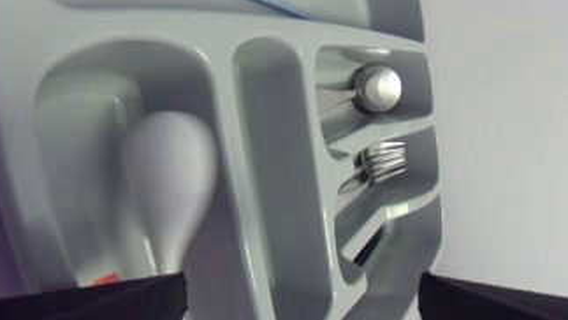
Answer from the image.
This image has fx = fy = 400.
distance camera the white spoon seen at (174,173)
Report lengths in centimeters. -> 12.3 centimeters
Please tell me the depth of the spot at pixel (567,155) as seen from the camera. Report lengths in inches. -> 19.2 inches
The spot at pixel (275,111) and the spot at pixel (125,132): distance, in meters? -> 0.065 meters
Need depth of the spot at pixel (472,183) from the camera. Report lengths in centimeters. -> 57.5 centimeters
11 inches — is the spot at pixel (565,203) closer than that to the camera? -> Nope
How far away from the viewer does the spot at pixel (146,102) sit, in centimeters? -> 13.2 centimeters
